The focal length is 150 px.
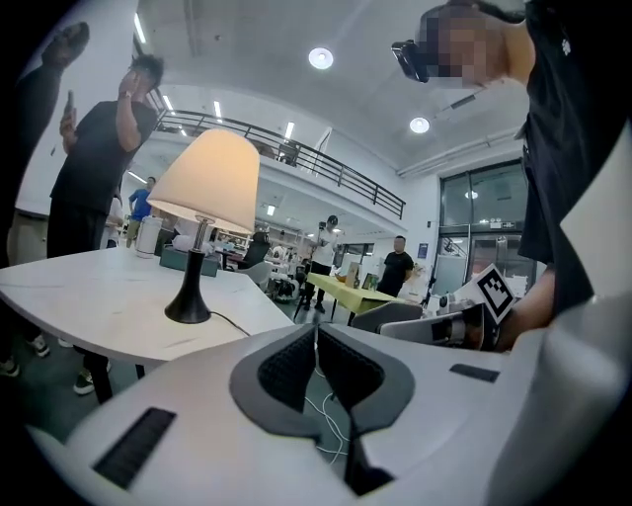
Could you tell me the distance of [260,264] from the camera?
1.53 metres

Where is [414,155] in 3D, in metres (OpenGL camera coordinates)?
(3.453, 3.432, -4.128)

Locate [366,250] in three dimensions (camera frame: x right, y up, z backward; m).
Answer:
(2.206, 0.120, -6.255)

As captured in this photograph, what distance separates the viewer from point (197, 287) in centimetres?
24.8

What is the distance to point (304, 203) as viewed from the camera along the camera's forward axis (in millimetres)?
3960

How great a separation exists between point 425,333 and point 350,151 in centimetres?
496.6

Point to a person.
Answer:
(94, 169)

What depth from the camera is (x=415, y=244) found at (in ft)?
13.02

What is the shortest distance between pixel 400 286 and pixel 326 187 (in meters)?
2.59

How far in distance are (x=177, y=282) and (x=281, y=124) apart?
19.877 feet

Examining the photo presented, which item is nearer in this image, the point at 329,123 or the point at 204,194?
the point at 204,194

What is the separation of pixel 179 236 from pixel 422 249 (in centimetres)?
484.5

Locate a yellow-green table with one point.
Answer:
(356, 291)

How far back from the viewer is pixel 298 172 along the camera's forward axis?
3.04 meters

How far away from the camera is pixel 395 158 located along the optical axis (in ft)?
14.23

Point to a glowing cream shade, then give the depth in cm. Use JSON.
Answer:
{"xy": [203, 175], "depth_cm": 17.6}

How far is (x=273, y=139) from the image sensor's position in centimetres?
323.9

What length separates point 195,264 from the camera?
0.793 ft

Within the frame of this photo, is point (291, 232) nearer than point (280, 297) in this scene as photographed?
No

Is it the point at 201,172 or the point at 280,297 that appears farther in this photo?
the point at 280,297

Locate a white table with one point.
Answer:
[69,305]
